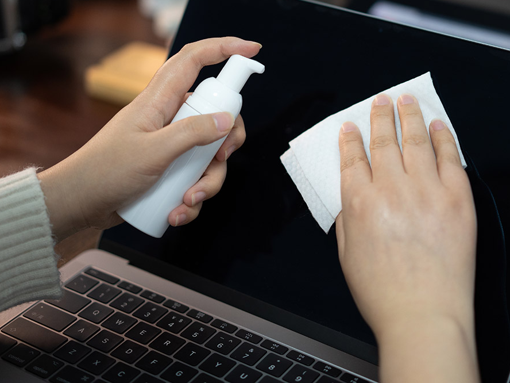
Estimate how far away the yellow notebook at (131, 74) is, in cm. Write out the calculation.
Edges: (91, 95), (166, 49)
Actual span ≈ 12.0 cm
Span in pixels = √((166 - 91)² + (95 - 49)²) = 88 px
Focal length ≈ 600 px
Distance = focal length · actual span / span in pixels = 600 · 12.0 / 88 = 81.8 cm
